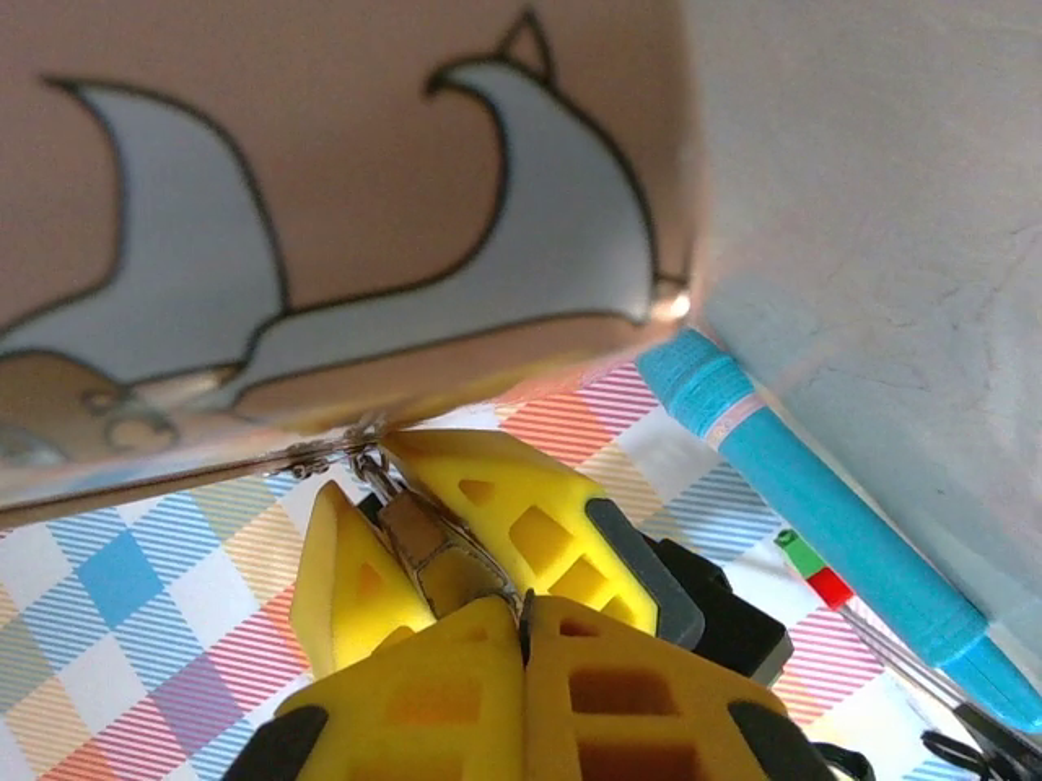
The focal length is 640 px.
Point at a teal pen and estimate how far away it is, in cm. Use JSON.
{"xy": [814, 521], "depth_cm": 30.0}
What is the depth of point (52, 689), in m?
0.757
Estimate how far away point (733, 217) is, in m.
0.220
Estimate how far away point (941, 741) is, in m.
0.595
